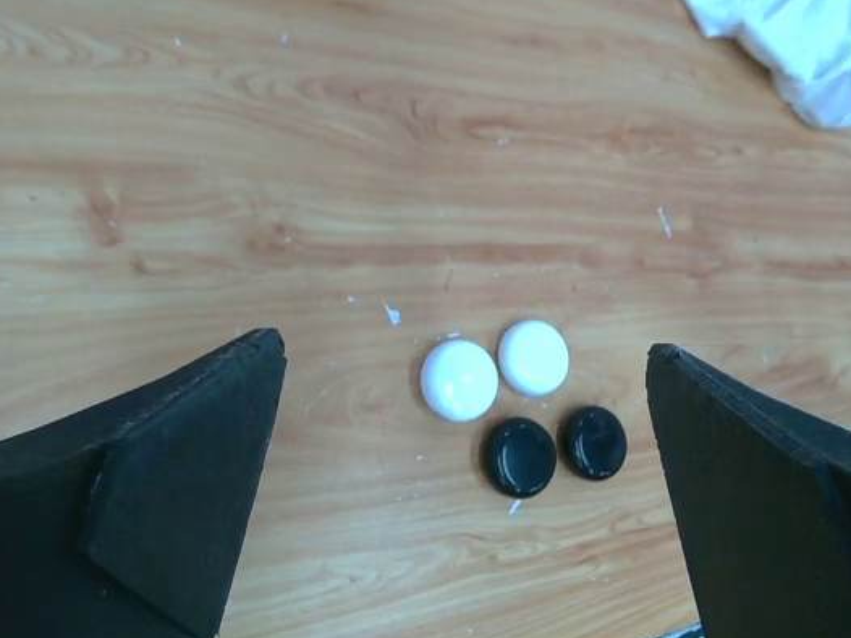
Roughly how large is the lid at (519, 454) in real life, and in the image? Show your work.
Real size ≈ 4.7 cm
Edge pixels: (519, 418), (519, 497)
Size in the image = 497 − 418 = 79 px
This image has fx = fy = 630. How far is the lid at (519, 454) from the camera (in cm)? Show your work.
Distance = focal length × real size ÷ size in the image = 630 × 4.7 ÷ 79 = 37.5 cm
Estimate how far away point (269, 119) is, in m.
0.387
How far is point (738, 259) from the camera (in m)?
0.548
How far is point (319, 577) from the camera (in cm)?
33.5
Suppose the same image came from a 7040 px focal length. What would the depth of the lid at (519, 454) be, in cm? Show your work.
Distance = focal length × real size ÷ size in the image = 7040 × 4.7 ÷ 79 = 418.8 cm
